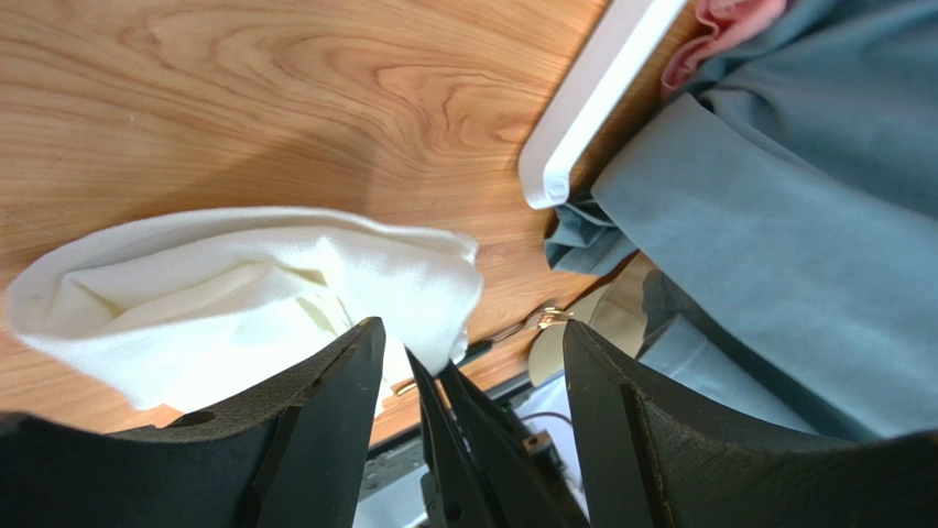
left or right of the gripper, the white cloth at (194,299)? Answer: left
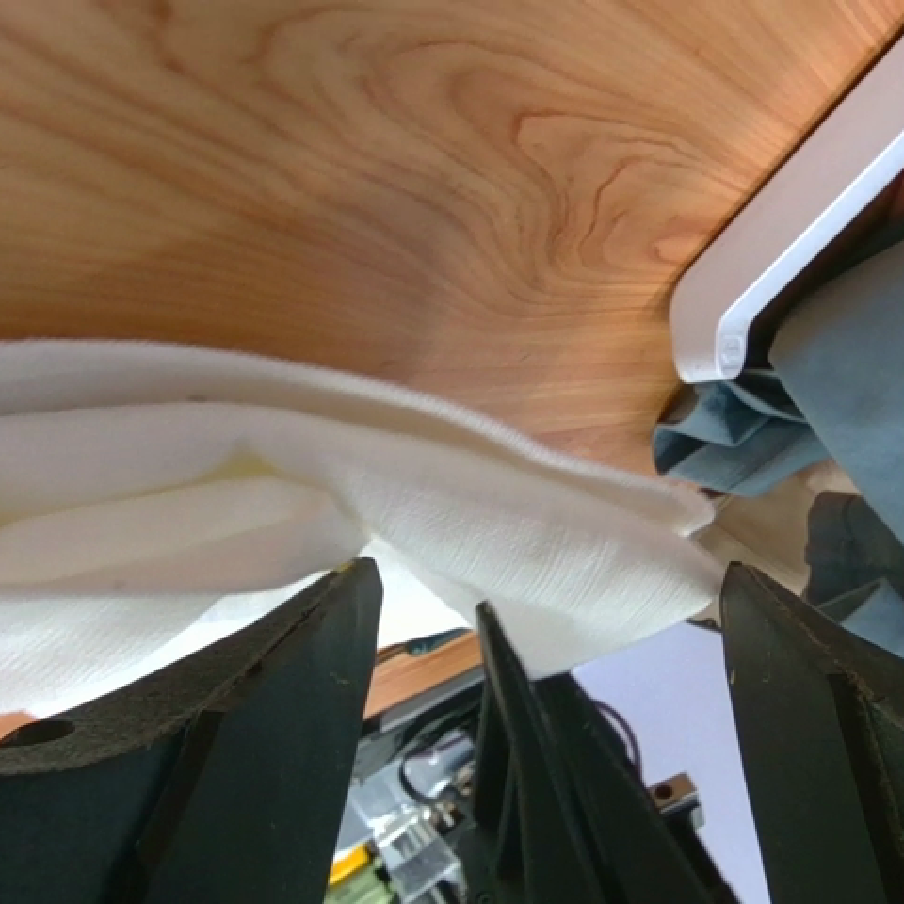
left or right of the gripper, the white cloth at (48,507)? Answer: left
